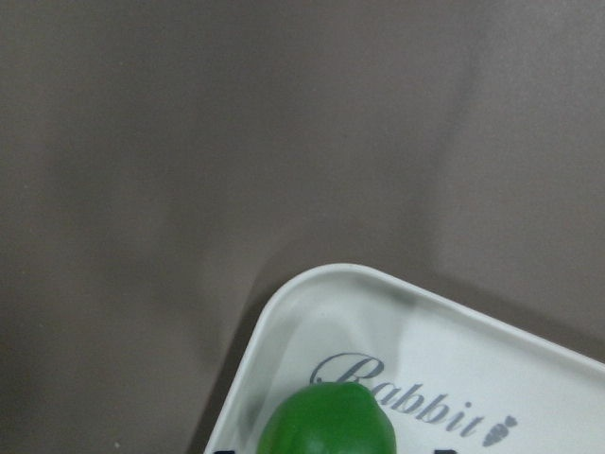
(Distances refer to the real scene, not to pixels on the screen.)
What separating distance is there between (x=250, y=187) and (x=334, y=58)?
0.060m

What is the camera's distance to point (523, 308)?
7.17 inches

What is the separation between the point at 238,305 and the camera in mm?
182

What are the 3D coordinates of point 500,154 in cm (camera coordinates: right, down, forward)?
(7.9, -3.0, 17.5)

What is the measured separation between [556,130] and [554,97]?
0.013 m

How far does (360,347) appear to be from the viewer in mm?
181

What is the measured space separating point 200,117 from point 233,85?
0.018m

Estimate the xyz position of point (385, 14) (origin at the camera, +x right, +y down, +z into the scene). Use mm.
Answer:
(32, -83, 169)

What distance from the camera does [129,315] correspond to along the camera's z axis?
18.3cm

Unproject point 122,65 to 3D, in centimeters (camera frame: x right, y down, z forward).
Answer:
(-7.1, -6.4, 17.2)

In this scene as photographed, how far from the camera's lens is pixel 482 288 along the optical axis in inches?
7.13

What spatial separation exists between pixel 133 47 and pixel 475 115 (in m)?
0.136

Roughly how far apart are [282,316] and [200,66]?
0.339ft

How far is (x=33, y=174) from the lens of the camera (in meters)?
0.177

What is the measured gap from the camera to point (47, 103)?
174 mm

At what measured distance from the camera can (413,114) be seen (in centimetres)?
17.3

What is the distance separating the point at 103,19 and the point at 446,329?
0.184m

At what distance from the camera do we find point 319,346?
0.182m
